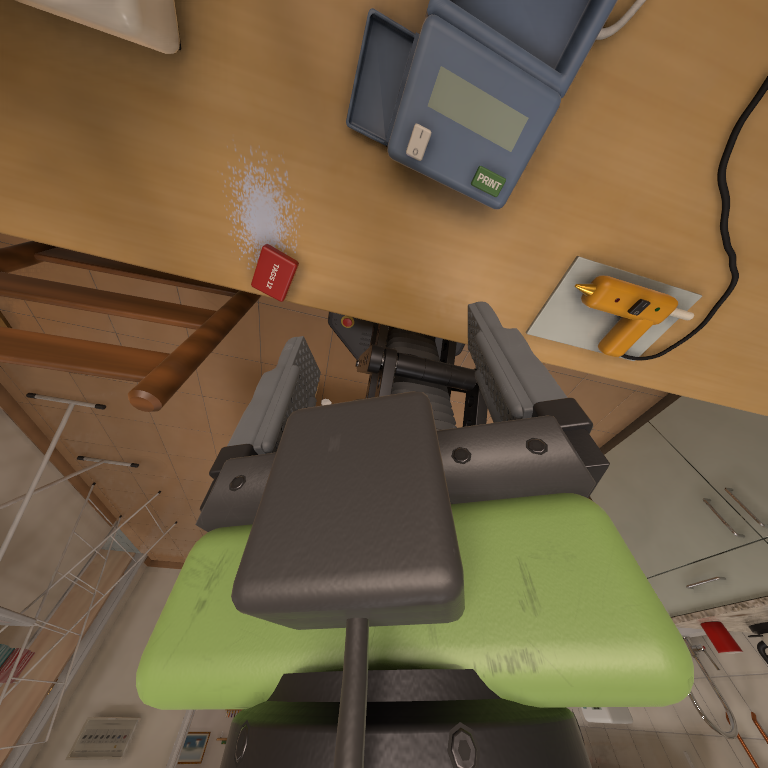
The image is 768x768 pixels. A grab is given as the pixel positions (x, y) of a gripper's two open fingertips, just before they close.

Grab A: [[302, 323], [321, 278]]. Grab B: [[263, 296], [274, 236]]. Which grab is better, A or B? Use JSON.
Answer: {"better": "B", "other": "misses"}

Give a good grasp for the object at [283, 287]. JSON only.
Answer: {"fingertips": [[251, 258], [300, 286]]}

